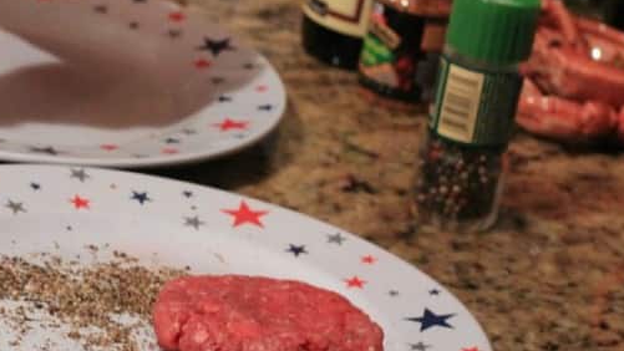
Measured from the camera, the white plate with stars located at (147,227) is 103.3 cm away.
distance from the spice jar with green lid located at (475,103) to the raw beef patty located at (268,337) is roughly 19.4 cm
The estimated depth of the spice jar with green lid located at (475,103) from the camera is 105.0 cm.
